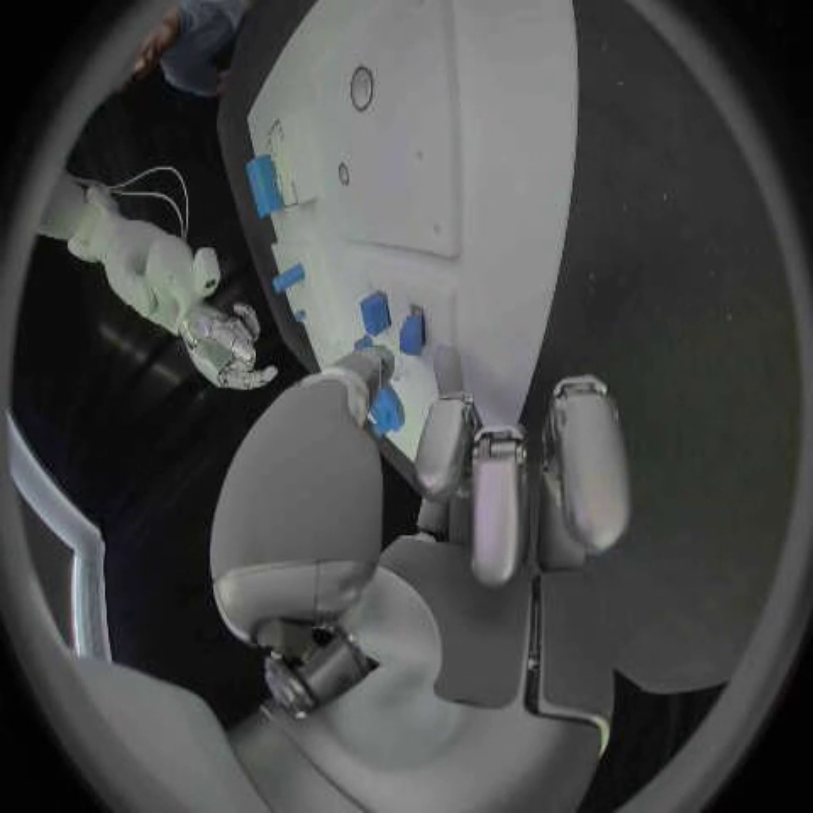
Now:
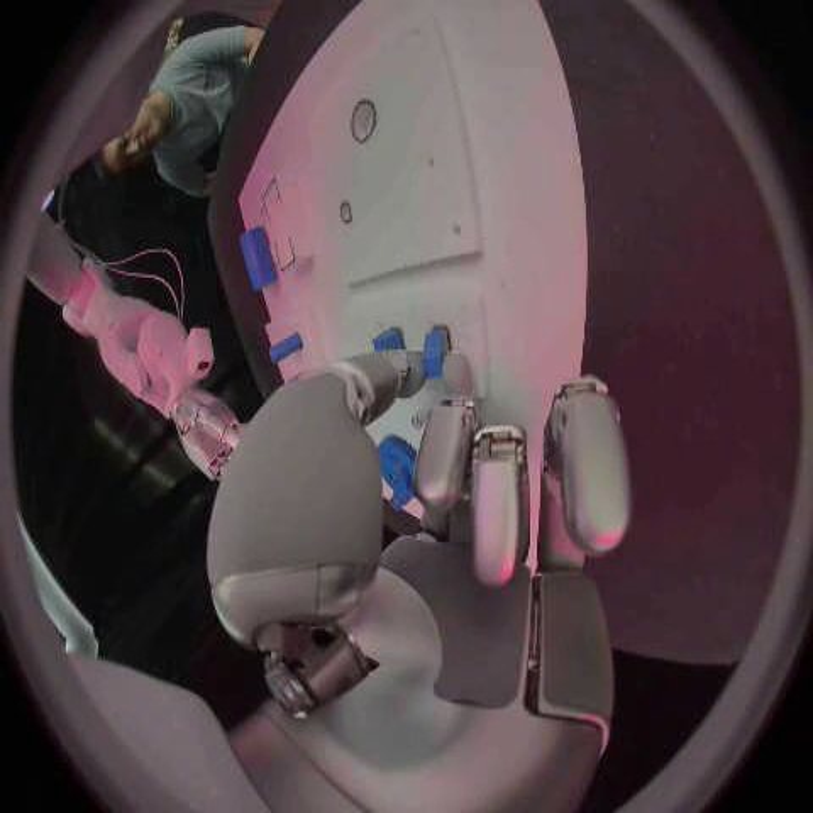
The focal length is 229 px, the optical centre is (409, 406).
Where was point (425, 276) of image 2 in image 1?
[411, 256]
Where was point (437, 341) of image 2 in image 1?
[415, 323]
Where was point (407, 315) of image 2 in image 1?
[392, 287]
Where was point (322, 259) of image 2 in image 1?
[324, 206]
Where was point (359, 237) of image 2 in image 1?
[355, 202]
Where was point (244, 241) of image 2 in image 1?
[252, 168]
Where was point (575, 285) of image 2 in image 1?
[540, 316]
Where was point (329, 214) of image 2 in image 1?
[329, 167]
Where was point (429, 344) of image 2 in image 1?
[408, 325]
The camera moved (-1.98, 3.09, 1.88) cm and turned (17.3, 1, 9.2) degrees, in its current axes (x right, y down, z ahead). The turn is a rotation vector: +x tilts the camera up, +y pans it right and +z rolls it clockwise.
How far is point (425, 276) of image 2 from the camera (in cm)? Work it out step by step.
Same point in image 1: (411, 256)
Lens distortion: too large to triangulate
Depth by eye ~ 13.0 cm
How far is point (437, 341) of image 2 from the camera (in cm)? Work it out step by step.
Same point in image 1: (415, 323)
Lens distortion: too large to triangulate
Depth by eye ~ 12.3 cm
